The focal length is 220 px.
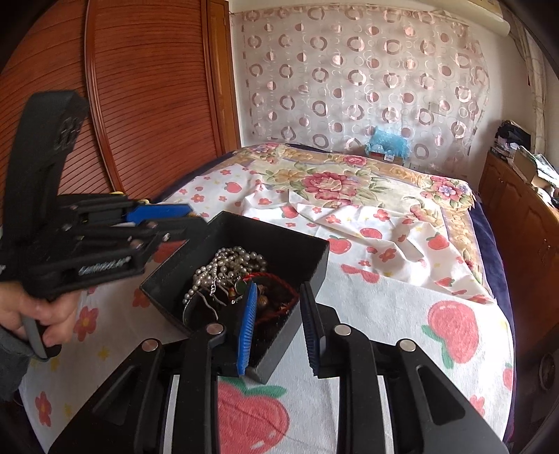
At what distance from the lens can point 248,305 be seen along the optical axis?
0.097 metres

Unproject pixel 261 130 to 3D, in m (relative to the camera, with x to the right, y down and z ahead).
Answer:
(-0.174, -1.082, 2.038)

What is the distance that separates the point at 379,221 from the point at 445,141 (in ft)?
4.491

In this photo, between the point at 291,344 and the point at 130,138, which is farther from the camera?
the point at 130,138

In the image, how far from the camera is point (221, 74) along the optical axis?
158.2 cm

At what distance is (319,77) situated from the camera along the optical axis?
4.807 feet

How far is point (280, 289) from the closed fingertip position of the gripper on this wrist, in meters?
0.050

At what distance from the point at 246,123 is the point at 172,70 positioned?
1.382m

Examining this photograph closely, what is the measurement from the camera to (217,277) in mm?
212

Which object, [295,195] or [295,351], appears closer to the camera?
[295,351]

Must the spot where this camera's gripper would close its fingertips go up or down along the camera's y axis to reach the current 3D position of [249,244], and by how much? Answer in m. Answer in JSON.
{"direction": "up", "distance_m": 0.026}

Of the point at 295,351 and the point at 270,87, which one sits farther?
the point at 270,87

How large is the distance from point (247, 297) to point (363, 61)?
6.441ft

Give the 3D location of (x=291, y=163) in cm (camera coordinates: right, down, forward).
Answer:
(7.4, -40.5, 116.9)

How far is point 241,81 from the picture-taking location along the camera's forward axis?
174.6 cm

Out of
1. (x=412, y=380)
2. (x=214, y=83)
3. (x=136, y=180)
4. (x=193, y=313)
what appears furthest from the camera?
(x=214, y=83)

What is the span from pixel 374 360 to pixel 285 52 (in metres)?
2.157

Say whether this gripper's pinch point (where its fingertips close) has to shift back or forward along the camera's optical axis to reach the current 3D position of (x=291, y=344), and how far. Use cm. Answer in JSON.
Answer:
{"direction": "forward", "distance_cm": 4.3}

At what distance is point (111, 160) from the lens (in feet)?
2.112

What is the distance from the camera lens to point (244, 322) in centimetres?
8.5

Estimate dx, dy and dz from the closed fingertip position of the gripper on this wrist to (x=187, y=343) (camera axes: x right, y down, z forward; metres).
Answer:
(-0.035, 0.003, -0.062)

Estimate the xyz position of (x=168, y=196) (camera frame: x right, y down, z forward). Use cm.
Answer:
(-48.2, -17.1, 84.6)

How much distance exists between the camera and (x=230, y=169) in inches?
40.81

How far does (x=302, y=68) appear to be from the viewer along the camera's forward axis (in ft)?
4.812

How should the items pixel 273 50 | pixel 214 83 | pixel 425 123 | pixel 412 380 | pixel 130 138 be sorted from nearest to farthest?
1. pixel 412 380
2. pixel 130 138
3. pixel 214 83
4. pixel 425 123
5. pixel 273 50

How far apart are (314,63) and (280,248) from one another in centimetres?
192.8

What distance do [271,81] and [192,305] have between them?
211.1 cm
